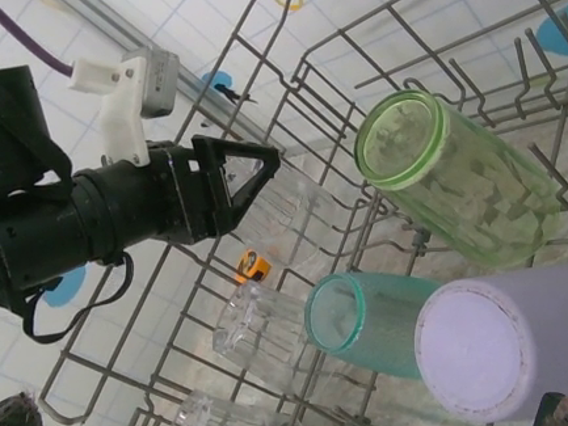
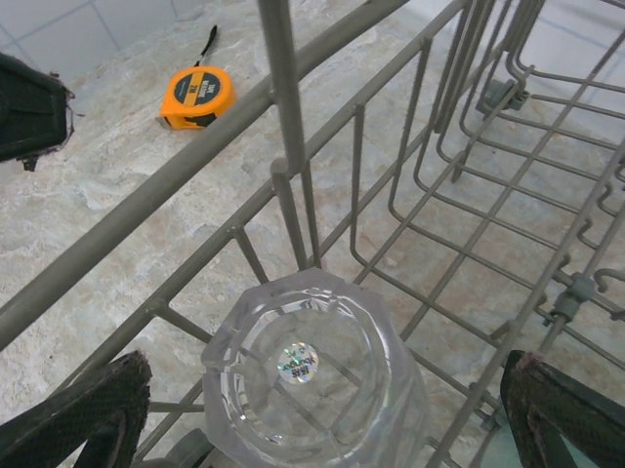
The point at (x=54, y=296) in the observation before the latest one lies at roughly 29.8 inches from the camera.
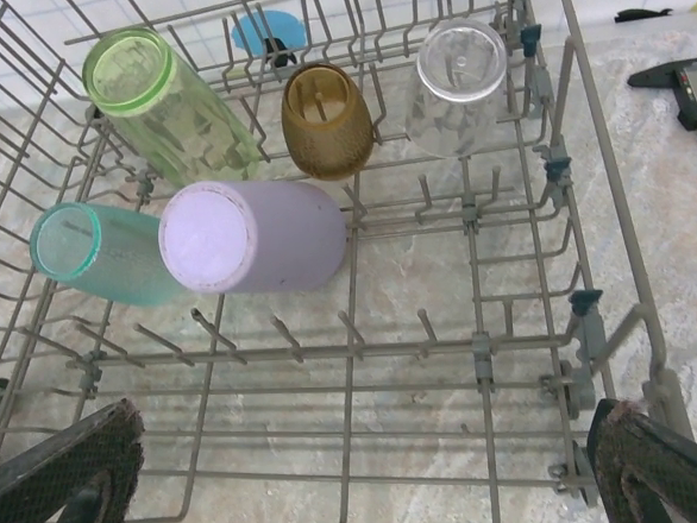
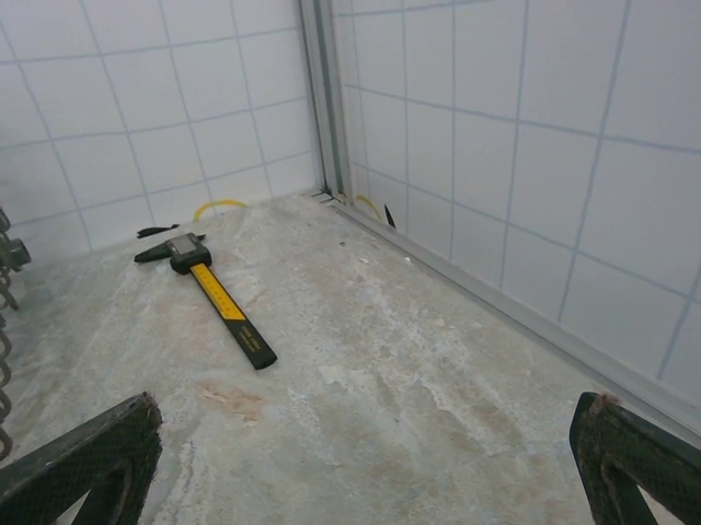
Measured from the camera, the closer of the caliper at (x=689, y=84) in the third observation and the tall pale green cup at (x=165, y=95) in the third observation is the tall pale green cup.
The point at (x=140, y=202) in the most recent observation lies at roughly 20.1 inches from the camera.
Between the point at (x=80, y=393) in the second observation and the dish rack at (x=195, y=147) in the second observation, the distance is 2.0 inches.
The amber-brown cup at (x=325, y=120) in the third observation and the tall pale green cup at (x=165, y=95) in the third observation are 4.2 inches apart.
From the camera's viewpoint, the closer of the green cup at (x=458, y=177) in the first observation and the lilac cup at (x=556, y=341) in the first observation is the lilac cup.
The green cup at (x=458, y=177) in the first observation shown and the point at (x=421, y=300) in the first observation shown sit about 3.8 inches from each other.
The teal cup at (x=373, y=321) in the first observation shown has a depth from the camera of 12.8 inches.
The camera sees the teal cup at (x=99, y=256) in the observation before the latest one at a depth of 12.2 inches.
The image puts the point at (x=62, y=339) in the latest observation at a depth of 13.0 inches.
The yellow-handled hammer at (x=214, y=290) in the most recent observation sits 14.0 inches from the camera.
